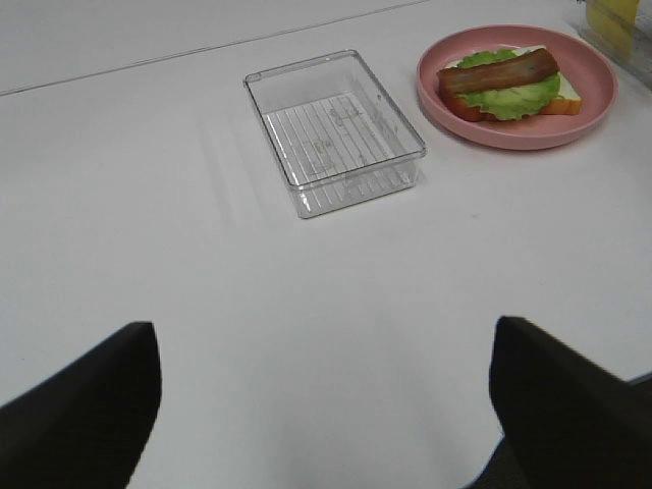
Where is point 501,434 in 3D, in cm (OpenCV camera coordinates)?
(11.9, 14.2, 34.0)

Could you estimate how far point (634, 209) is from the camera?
0.46m

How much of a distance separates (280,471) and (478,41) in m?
0.53

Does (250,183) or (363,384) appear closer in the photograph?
(363,384)

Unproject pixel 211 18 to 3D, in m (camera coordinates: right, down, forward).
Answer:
(-0.165, -0.297, 0.739)

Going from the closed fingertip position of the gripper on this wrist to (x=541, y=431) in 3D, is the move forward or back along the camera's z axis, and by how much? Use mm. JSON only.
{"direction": "back", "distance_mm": 22}

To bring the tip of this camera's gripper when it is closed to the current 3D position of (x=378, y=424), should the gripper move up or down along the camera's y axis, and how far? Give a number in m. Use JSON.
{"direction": "down", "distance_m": 0.107}

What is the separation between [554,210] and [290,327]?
26.5cm

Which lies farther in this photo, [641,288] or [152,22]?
[152,22]

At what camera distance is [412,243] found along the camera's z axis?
0.45 meters

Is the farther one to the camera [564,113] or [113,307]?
[564,113]

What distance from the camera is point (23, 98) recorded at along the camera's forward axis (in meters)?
0.63

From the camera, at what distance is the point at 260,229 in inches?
18.53

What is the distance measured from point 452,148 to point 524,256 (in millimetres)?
148

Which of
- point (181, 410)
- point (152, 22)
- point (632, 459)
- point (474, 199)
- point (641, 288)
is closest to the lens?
point (632, 459)

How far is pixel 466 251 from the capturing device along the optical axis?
0.44 metres

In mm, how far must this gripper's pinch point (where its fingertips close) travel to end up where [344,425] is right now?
253

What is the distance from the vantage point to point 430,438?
34.0 centimetres

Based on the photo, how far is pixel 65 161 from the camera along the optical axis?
1.802ft

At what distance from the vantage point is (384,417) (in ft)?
1.15

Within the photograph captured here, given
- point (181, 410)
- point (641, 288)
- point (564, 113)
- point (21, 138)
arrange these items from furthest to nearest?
point (21, 138) → point (564, 113) → point (641, 288) → point (181, 410)

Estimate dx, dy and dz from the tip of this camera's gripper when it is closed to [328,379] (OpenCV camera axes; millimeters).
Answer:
(3, 84, 250)

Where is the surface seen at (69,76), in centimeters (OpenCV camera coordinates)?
(-33.1, -18.9, 66.0)

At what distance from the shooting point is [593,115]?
527 millimetres

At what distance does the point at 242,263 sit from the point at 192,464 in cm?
16.6

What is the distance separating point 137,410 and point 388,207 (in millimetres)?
391

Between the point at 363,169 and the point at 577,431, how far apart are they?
369 millimetres
